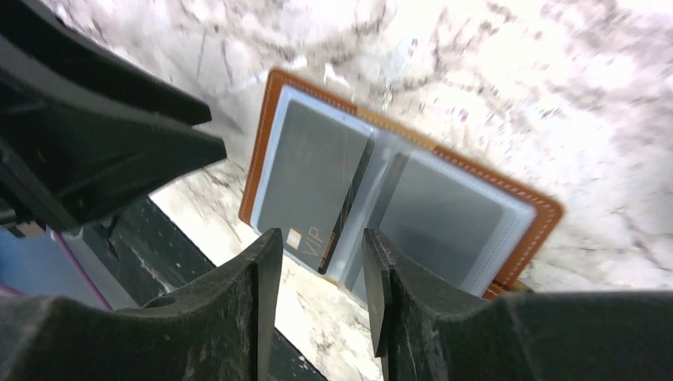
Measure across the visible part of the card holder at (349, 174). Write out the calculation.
Physical size ≈ 15.5 cm
Edge pixels: (254, 149), (515, 278)
Apparent size = √((515 - 254)² + (278 - 149)²) = 291 px
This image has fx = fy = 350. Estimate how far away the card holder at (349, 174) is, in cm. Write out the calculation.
Distance = focal length × physical size / apparent size = 350 × 15.5 / 291 = 18.6 cm
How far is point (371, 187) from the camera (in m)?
0.168
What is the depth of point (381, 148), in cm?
16.1
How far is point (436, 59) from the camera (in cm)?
14.9
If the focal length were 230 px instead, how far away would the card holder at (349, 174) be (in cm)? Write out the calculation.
Distance = focal length × physical size / apparent size = 230 × 15.5 / 291 = 12.3 cm
